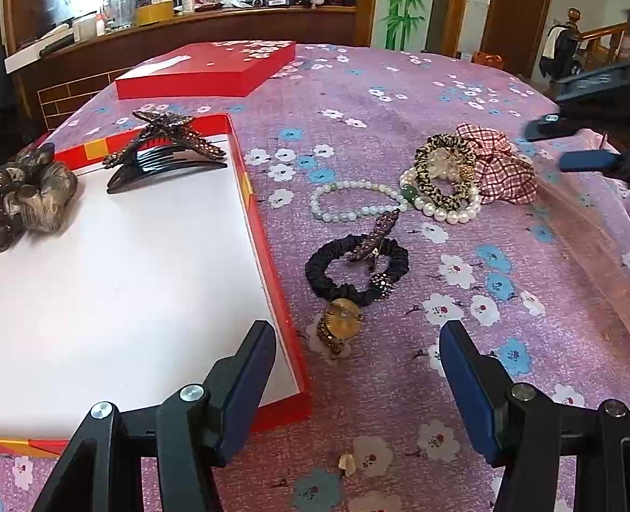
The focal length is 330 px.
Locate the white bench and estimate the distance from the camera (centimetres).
This photo doesn't show any white bench.
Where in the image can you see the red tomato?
I don't see the red tomato anywhere in the frame.
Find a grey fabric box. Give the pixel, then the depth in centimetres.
I don't see a grey fabric box.
At which pixel can you see the closed red box, and how far away, in centimetres?
x=211, y=70, 38.1cm
